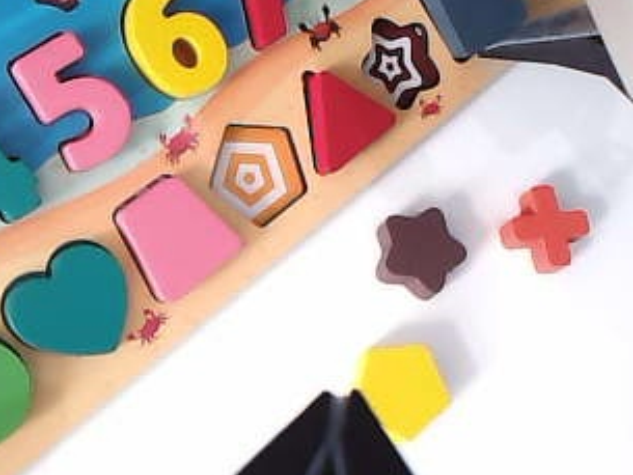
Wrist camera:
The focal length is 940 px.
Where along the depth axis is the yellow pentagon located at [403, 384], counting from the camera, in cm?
30.2
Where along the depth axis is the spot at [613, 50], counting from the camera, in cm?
23.3
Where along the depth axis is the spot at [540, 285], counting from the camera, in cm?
34.4
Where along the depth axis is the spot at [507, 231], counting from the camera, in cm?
33.6
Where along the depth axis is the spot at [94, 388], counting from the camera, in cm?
27.8
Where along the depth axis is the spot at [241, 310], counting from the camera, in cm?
30.2
